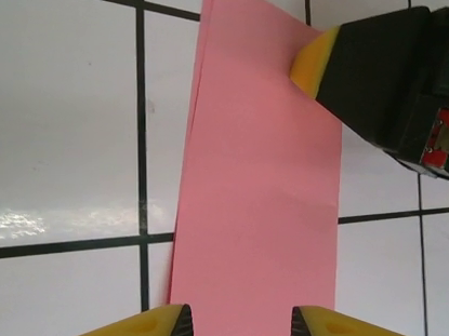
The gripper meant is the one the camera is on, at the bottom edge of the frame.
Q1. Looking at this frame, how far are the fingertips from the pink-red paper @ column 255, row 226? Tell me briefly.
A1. Something like 117 mm.

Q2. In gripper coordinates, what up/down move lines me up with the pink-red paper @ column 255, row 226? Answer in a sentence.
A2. Move the gripper 47 mm down.

